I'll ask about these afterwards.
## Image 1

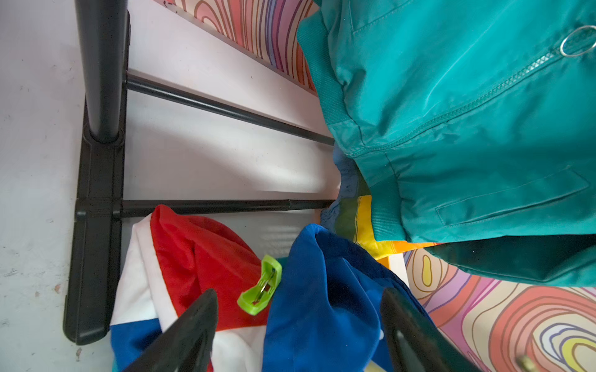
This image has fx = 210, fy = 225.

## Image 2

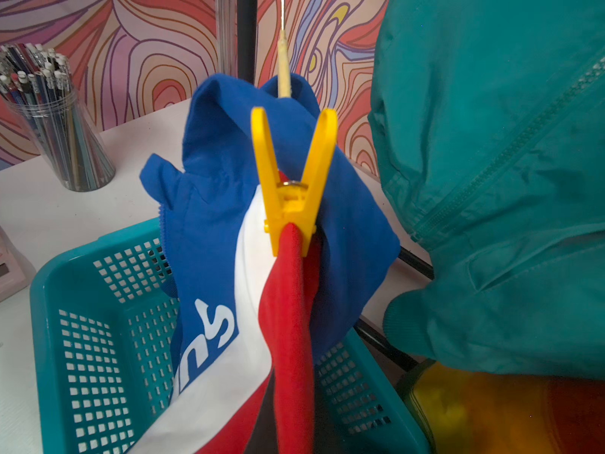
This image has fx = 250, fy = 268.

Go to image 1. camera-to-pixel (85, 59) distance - 14 centimeters.
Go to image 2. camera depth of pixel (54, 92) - 31 centimeters.
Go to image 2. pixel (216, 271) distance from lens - 19 centimeters.
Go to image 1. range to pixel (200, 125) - 35 centimeters.
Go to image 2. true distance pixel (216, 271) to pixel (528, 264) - 18 centimeters.
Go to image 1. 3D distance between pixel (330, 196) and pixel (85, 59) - 46 centimeters.
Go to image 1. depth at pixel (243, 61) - 45 centimeters.
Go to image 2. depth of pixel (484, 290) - 13 centimeters.
